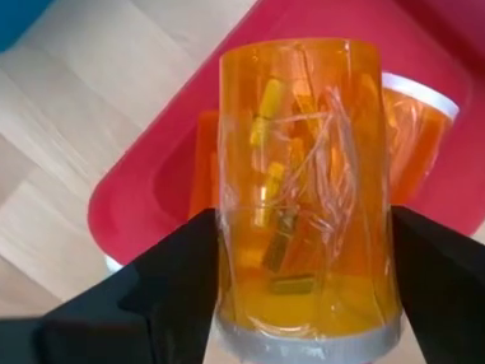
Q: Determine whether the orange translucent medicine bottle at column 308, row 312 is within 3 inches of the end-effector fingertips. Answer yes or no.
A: yes
